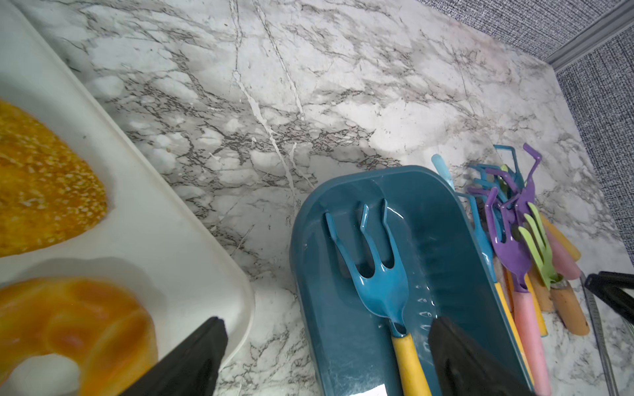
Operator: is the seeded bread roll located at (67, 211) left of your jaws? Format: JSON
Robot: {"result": true}
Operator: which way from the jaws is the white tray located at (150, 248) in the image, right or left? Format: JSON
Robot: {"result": "left"}
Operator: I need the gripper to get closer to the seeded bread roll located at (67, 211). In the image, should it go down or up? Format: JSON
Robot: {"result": "up"}
